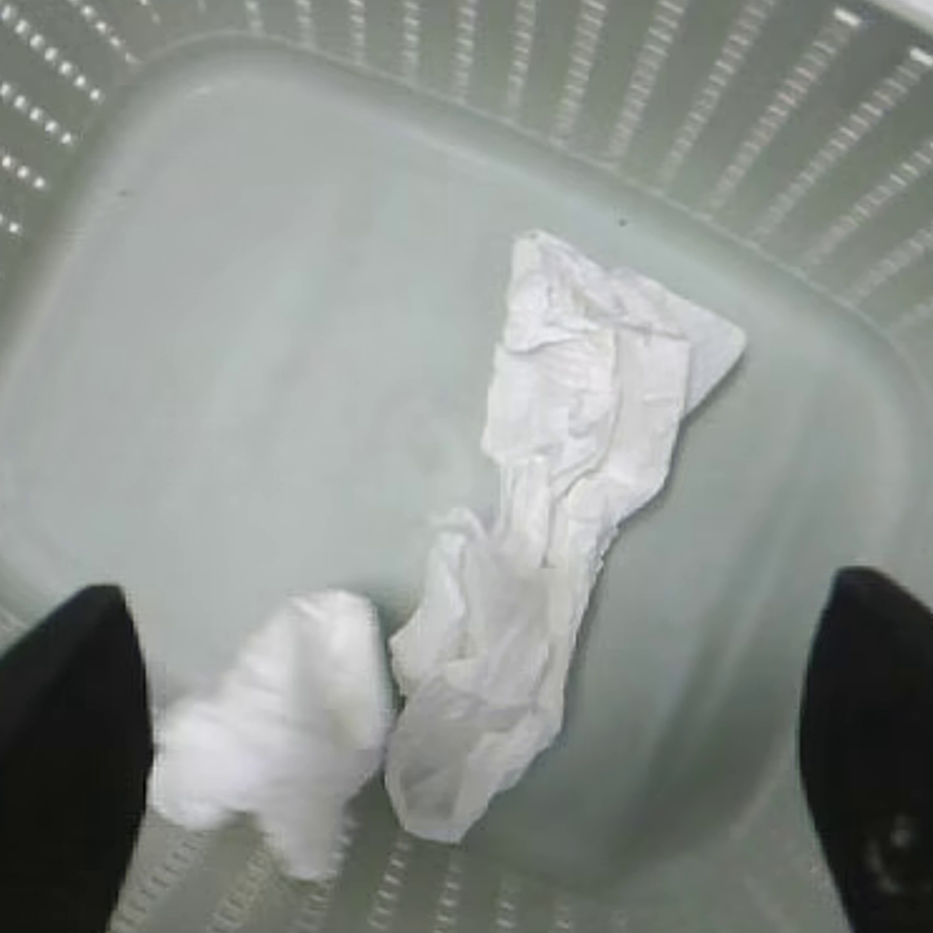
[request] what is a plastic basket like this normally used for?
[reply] it's normally used for holding or carrying things, like laundry or household items.
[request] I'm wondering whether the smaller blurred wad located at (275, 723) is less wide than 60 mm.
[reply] yes
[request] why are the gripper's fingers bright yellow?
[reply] they aren't yellow, the gripper's fingers are black.
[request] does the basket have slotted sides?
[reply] yes, its sides are lined with rows of small slots.
